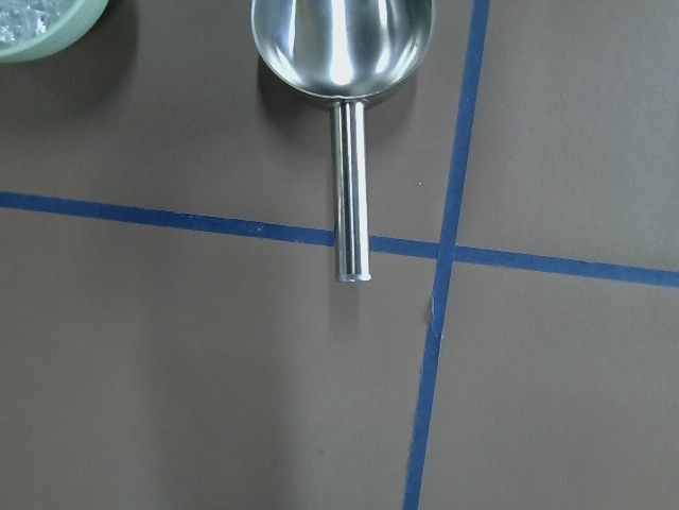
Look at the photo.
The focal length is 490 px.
What distance separates the point at [454, 234] from the camera in inches? Round it. Don't use digits.
=> Twelve inches.
How far back from the lens is the point at [13, 208] in inches? Round it. Don't use digits.
=> Twelve inches.
So how far away from us is the point at [274, 438] in this picture in inches? Round it. Don't use digits.
=> Thirteen inches.
Let me know the depth of the point at [16, 174]. Report lengths in inches. Round it. Don't use digits.
=> Twelve inches.
Looking at this photo, what's the depth of the point at [307, 367] in inches? Round it. Don't use digits.
=> Twelve inches.
Please tell me the depth of the point at [138, 60] as seen from the camera. Report lengths in inches. Round it. Don't use digits.
=> Twelve inches.
Find the depth of the point at [650, 193]. Report lengths in inches. Round it. Don't use digits.
=> Twelve inches.
